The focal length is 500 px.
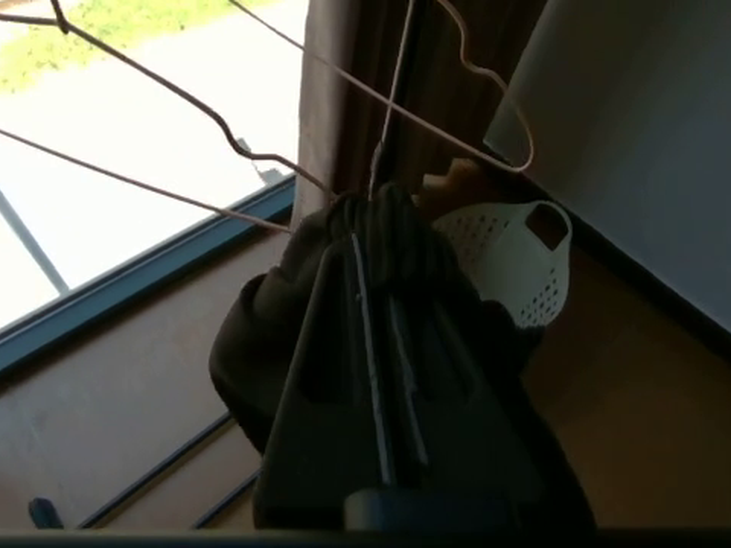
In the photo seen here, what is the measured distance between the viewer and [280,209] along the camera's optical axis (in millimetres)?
1656

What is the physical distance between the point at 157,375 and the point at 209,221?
55.3 centimetres

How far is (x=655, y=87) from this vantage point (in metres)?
1.27

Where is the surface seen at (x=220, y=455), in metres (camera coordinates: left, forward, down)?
(0.392, 1.311, 0.491)

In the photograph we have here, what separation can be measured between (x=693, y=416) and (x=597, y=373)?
0.943 ft

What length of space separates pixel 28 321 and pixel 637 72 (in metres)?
1.81

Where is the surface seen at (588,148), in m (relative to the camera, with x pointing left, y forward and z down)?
(-0.649, 1.487, -0.368)

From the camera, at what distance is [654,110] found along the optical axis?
129.9 cm

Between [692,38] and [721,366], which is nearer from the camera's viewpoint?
[692,38]

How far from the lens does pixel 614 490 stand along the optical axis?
1364 millimetres

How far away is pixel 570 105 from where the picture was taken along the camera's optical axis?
146.0cm

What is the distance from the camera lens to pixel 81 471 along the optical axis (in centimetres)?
123.9

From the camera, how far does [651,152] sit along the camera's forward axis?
53.59 inches

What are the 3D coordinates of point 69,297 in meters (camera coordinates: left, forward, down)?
(0.914, 1.468, 0.073)

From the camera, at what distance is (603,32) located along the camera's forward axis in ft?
4.24

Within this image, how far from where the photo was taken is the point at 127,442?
1295 mm

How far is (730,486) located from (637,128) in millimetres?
1011

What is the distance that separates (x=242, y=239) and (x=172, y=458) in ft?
2.46

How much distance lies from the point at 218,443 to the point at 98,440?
32.3 centimetres
